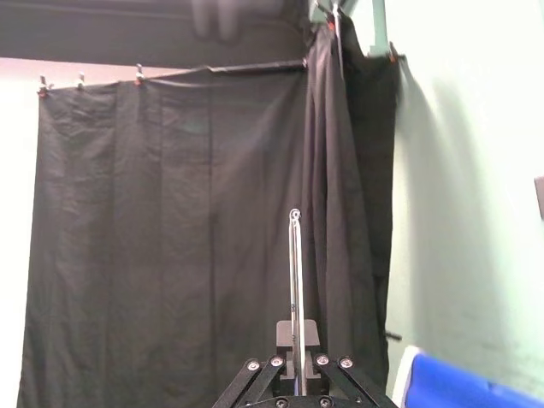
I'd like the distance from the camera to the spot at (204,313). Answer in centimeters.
113.3 cm
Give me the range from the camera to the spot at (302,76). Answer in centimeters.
130.4 cm
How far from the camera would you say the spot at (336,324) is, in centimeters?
82.8 cm
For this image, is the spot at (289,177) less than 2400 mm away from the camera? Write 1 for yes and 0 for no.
1
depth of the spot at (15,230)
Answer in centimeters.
129.4 cm
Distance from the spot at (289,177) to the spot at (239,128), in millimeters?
268 mm
